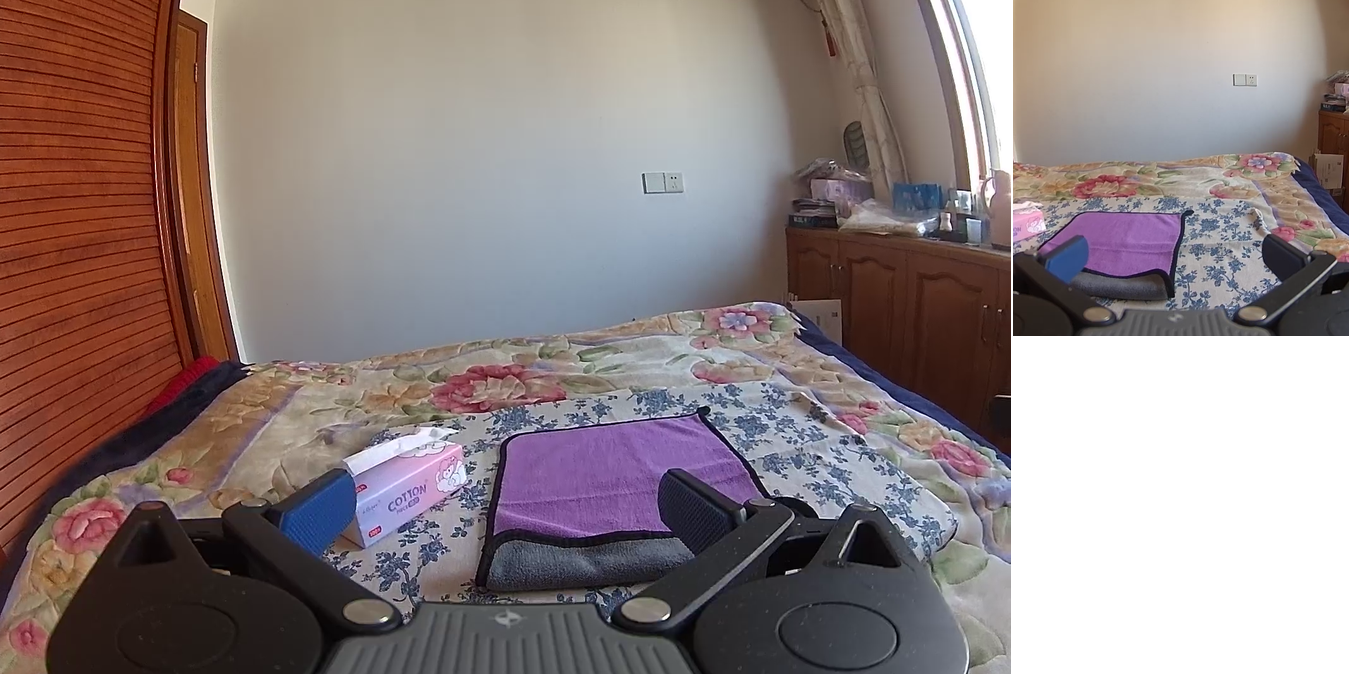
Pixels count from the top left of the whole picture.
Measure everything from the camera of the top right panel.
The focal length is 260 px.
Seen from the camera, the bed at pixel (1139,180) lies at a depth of 1.00 m.
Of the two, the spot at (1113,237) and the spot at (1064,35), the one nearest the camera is the spot at (1113,237).
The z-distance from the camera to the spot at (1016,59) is 1.76 m.
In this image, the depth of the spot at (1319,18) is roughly 1.58 m.
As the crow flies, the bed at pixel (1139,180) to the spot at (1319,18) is 1.81 m.
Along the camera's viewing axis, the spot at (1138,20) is 1.68 m out.
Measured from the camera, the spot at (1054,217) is 0.64 m away.
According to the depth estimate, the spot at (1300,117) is 1.79 m from the camera.
